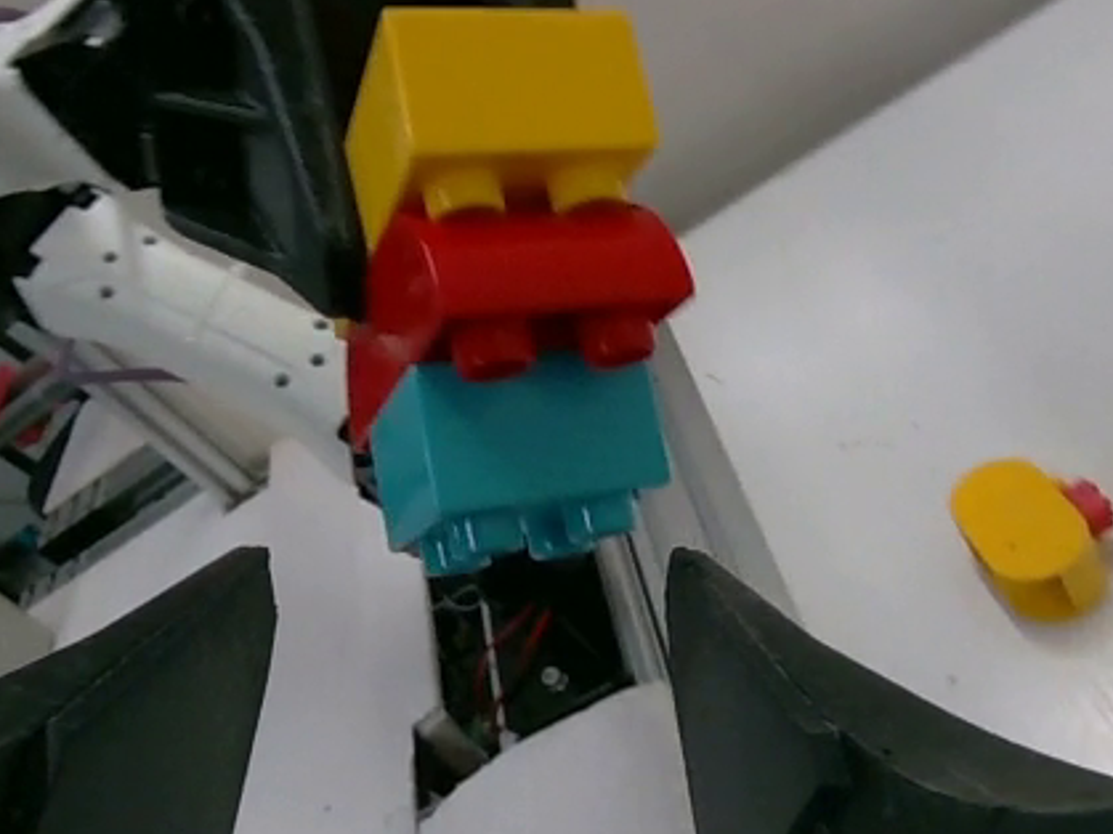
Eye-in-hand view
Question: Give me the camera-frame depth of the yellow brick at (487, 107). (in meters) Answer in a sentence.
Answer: It's roughly 0.120 m from the lens.

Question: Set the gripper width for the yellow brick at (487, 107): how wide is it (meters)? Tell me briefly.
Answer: Somewhere near 0.023 m.

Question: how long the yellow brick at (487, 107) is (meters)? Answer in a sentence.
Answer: It measures roughly 0.039 m.

